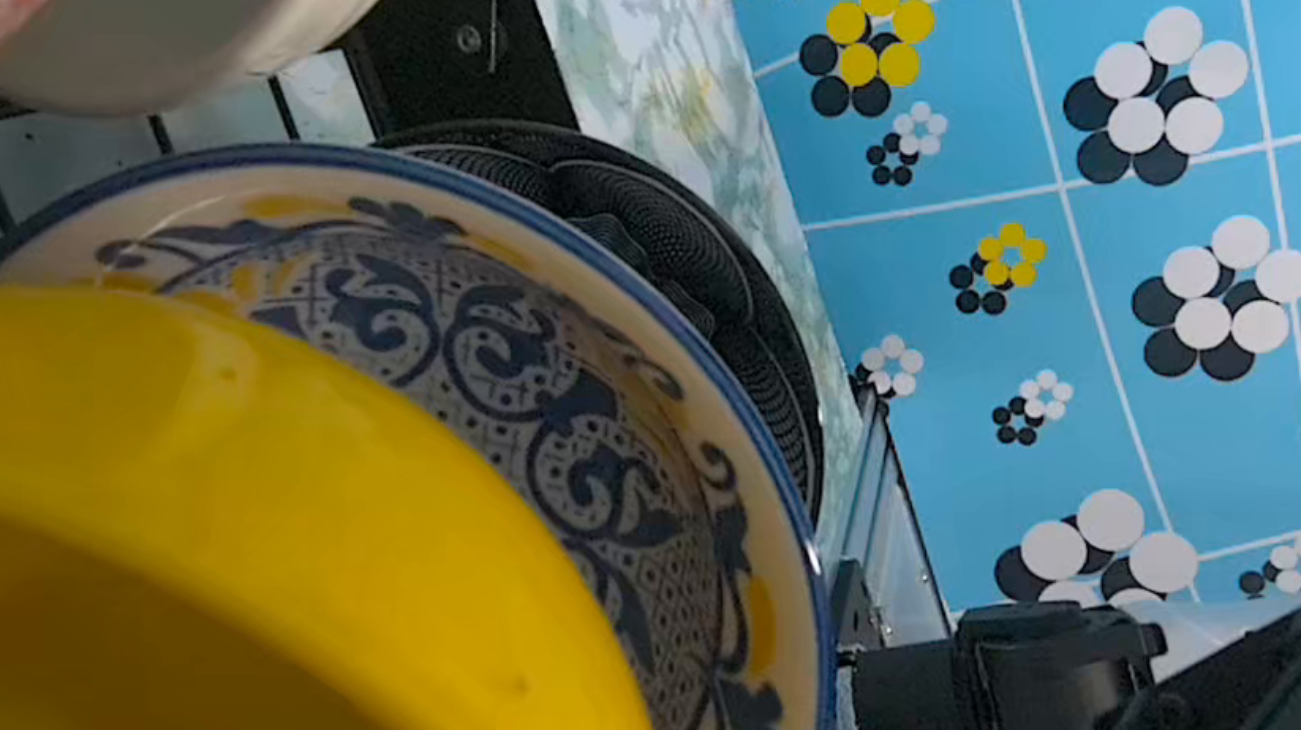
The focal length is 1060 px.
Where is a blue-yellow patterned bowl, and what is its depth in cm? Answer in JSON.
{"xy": [403, 239], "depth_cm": 13.8}
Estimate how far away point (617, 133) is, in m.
0.466
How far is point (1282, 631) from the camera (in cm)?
16.7
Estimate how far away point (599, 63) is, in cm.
46.7
